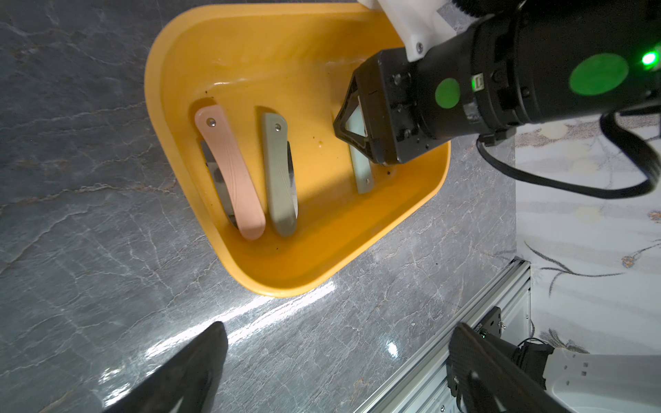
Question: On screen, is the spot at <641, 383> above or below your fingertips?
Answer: below

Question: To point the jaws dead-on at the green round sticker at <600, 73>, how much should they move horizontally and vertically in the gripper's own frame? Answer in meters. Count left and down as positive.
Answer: -0.101, -0.090

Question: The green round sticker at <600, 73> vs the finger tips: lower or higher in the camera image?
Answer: higher

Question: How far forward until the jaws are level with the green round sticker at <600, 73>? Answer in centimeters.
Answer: 3.7

